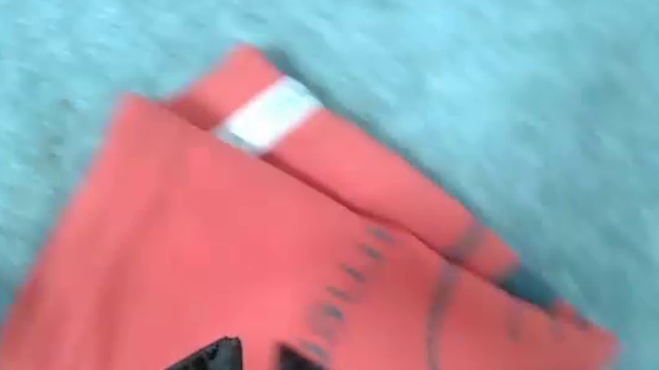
<question>Distance from the white tag at (280,109) to the red cloth at (320,246)?</question>
<answer>0.047 m</answer>
<question>In the real world, how wide is the white tag at (280,109)?</question>
<answer>0.016 m</answer>
<question>What's the overall length of the white tag at (280,109)?</question>
<answer>0.030 m</answer>
